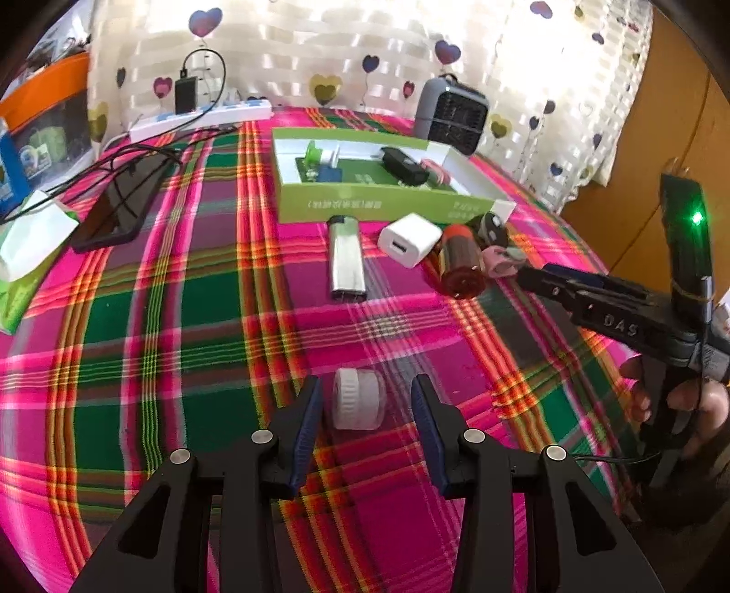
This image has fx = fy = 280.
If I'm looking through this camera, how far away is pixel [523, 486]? 2.4 inches
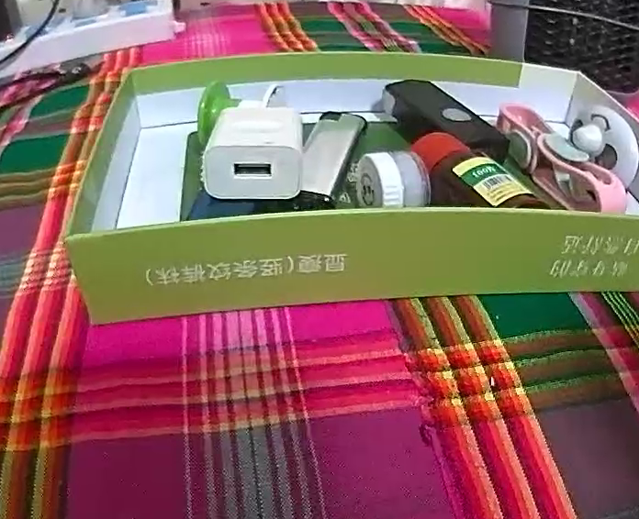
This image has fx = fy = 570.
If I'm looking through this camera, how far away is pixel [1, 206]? 9.1 inches
